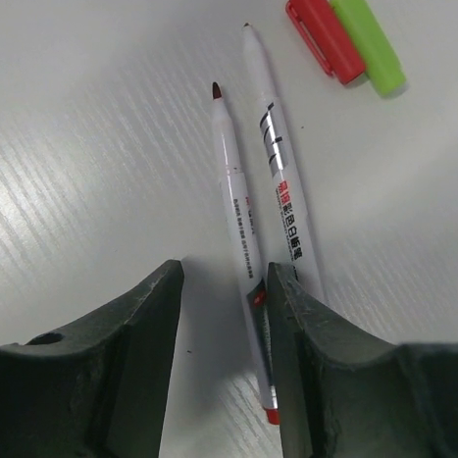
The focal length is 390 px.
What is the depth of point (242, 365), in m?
0.153
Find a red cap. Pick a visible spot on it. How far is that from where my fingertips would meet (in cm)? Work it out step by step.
Where the fingertips would meet: at (243, 273), depth ≈ 14.9 cm
Red cap: at (314, 19), depth ≈ 14.2 cm
Forward = object depth - fingertip depth = 14.2 - 14.9 = -0.7 cm
Right of the fingertips ≈ 2.6 cm
Down from the fingertips ≈ -9.6 cm
Total distance = sqrt(forward^2 + right^2 + down^2) = sqrt((-0.7)^2 + 2.6^2 + (-9.6)^2) = 10.0 cm
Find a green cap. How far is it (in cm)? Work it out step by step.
Position in the image: (383, 70)
Edges: (356, 47), (384, 32)
Size in pixels = sqrt((384 - 356)^2 + (47 - 32)^2) = 32 px
True size ≈ 1.2 cm
Distance = focal length * true size / size in pixels = 390 * 1.2 / 32 = 14.6 cm
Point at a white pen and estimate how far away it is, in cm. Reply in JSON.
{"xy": [271, 119], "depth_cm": 14.4}
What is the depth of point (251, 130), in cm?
14.9
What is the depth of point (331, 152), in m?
0.152
